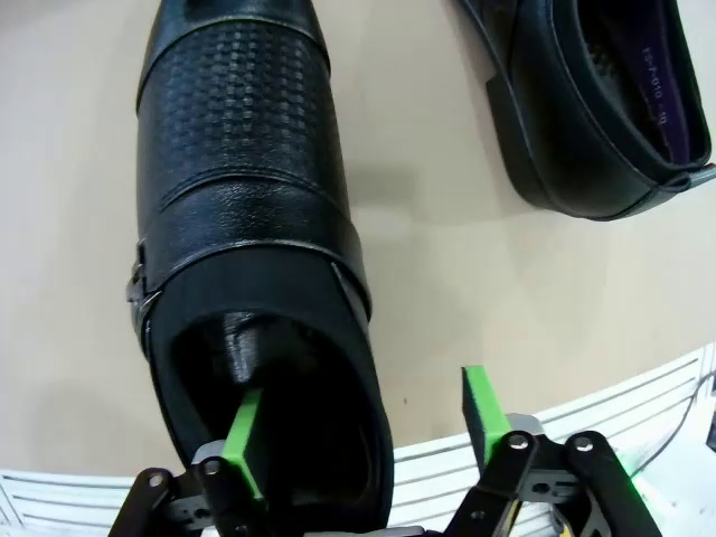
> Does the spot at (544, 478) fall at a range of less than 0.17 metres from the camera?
Yes
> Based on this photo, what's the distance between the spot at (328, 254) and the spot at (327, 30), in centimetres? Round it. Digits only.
13
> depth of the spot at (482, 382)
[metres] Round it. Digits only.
0.13
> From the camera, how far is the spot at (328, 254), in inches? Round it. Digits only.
4
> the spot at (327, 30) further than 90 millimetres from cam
Yes
